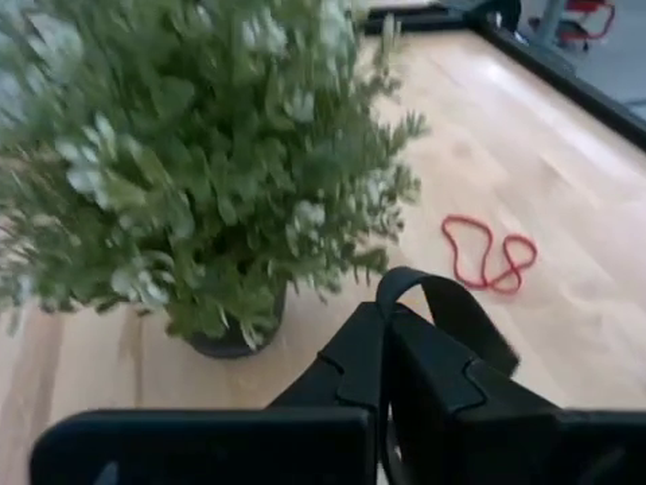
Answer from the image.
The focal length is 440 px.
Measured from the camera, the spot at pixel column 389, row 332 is 0.088 m away.
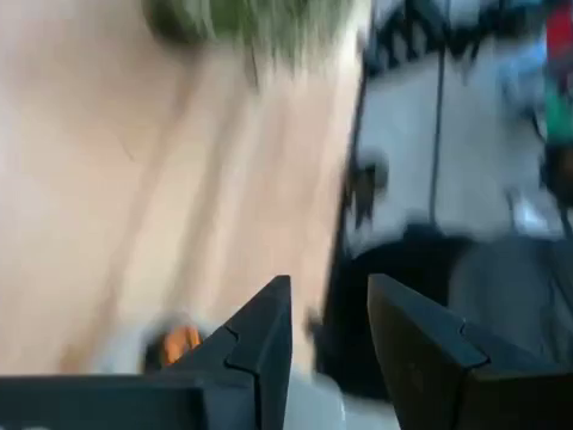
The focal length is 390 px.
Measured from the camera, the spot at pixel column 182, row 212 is 0.322 m away.
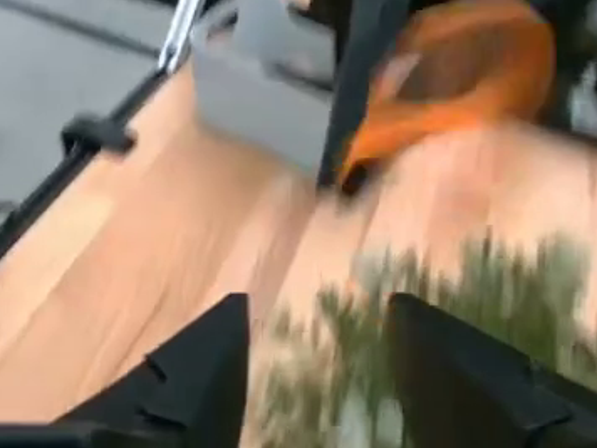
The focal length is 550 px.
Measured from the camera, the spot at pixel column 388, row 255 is 0.432 m away.
